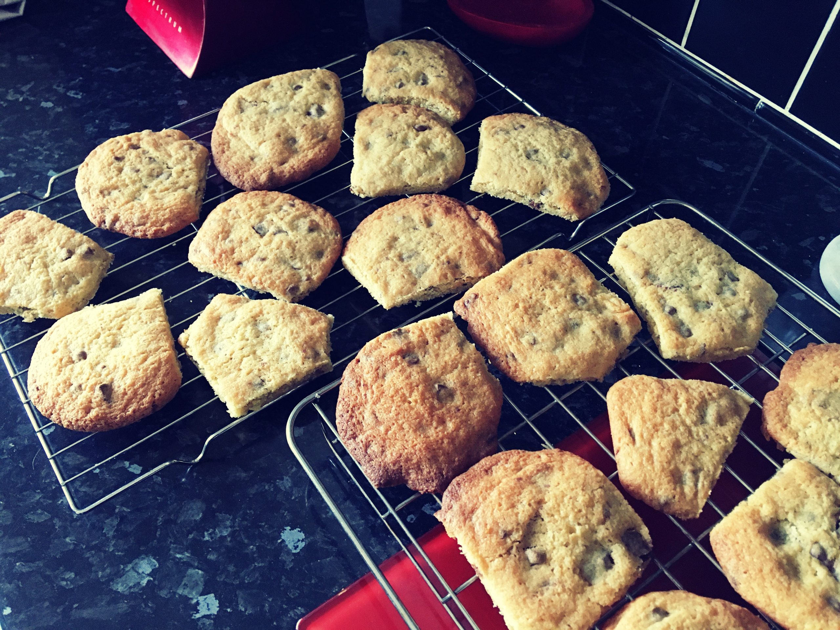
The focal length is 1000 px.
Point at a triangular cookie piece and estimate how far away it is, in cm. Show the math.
Pixel: (257, 348)
Opposite edges: (186, 354), (327, 344)
Apparent size = sqrt((327 - 186)**2 + (354 - 344)**2) = 141 px
True size ~ 7.4 cm
Depth = focal length * true size / apparent size = 1000 * 7.4 / 141 = 52.5 cm
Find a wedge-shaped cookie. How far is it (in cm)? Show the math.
Pixel: (419, 407)
Opposite edges: (384, 485), (451, 316)
Apparent size = sqrt((451 - 384)**2 + (485 - 316)**2) = 182 px
True size ~ 9.0 cm
Depth = focal length * true size / apparent size = 1000 * 9.0 / 182 = 49.5 cm
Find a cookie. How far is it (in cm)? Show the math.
Pixel: (548, 320)
Opposite edges: (456, 302), (631, 338)
Apparent size = sqrt((631 - 456)**2 + (338 - 302)**2) = 179 px
True size ~ 9.3 cm
Depth = focal length * true size / apparent size = 1000 * 9.3 / 179 = 52.0 cm
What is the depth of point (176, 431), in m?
0.51
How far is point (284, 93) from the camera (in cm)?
63.1
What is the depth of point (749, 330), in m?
0.52
